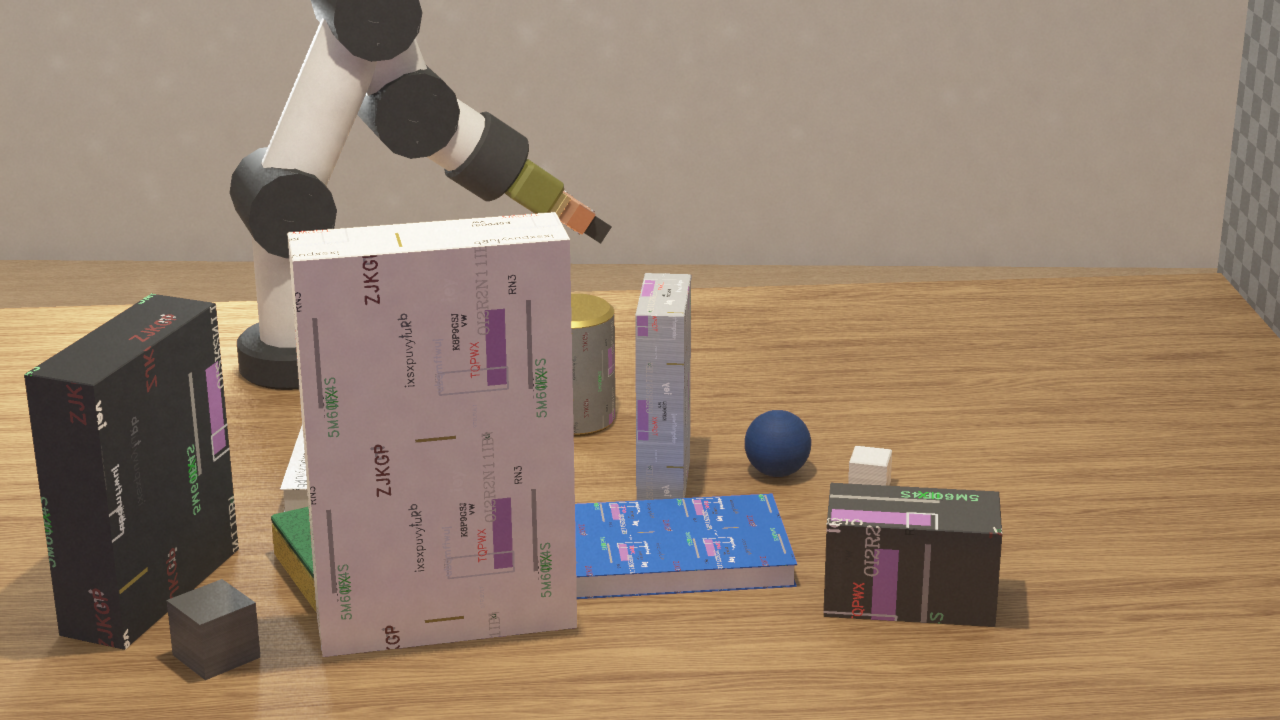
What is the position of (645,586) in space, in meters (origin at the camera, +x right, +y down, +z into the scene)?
(0.004, 0.172, 1.576)

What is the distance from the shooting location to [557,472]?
4.850 ft

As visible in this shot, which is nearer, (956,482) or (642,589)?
(642,589)

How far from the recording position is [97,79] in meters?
4.686

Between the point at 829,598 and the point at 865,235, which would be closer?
the point at 829,598

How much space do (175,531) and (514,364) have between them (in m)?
0.310

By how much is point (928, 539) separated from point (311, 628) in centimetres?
45.9

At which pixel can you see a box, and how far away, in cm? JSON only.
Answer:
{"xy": [663, 386], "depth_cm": 166.0}

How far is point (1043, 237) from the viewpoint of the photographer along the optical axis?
4771 mm

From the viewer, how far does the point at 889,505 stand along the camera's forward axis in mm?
1541

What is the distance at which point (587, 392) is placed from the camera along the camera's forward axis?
1813 millimetres

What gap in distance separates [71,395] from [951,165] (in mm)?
3486

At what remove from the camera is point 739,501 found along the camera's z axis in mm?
1674

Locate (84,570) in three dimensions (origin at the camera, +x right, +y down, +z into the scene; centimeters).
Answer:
(-40.0, 15.1, 149.2)

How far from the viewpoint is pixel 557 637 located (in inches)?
59.91

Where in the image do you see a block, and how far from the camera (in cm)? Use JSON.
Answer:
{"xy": [213, 629], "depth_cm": 146.1}

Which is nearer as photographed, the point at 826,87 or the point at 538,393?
the point at 538,393

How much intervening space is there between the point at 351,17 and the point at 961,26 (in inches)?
116.42

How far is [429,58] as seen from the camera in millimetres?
4643
